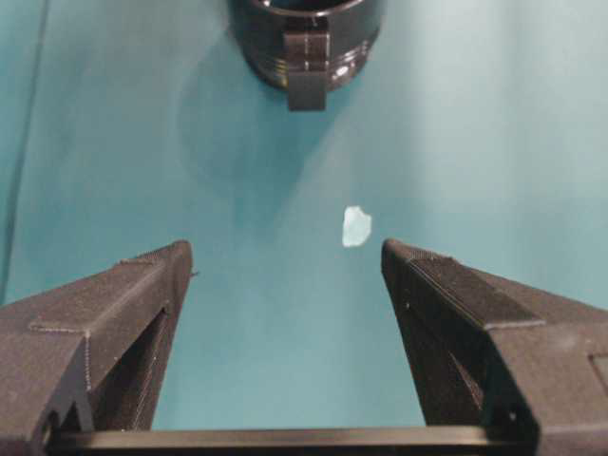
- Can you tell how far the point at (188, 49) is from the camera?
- Looks like 297 mm.
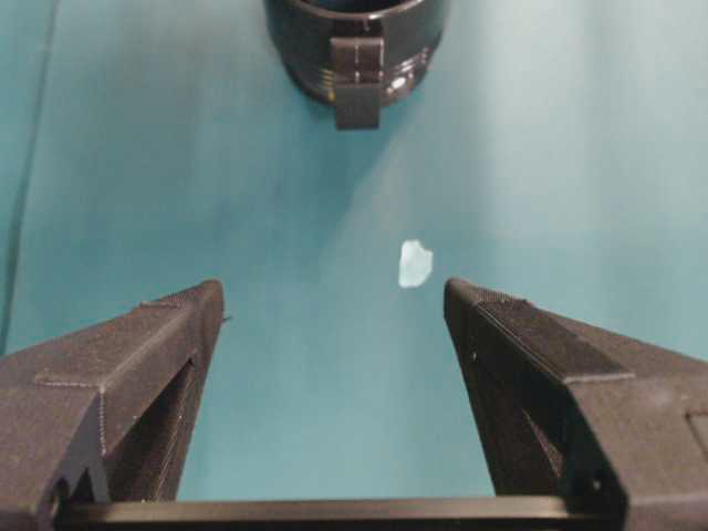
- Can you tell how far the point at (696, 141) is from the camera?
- Looks like 281 mm.
